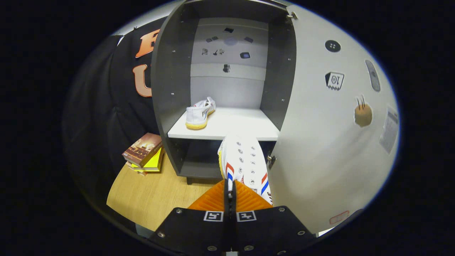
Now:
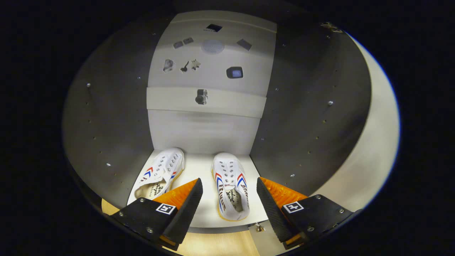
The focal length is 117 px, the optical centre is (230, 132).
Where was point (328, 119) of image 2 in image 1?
[290, 66]
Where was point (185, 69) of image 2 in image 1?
[215, 53]
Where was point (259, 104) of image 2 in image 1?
[262, 72]
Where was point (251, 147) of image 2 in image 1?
[260, 102]
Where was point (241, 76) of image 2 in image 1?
[249, 57]
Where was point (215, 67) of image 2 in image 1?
[233, 52]
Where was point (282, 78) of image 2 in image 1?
[272, 56]
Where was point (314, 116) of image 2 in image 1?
[285, 68]
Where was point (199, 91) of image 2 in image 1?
[225, 65]
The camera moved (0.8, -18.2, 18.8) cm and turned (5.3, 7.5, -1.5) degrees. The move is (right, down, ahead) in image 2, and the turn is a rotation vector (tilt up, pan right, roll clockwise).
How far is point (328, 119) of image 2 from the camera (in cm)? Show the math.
Same point in image 1: (290, 66)
Lens distortion: too large to triangulate
Estimated depth ≈ 12.7 cm
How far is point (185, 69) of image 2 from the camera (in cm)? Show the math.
Same point in image 1: (215, 53)
Lens distortion: too large to triangulate
Estimated depth ≈ 24.8 cm
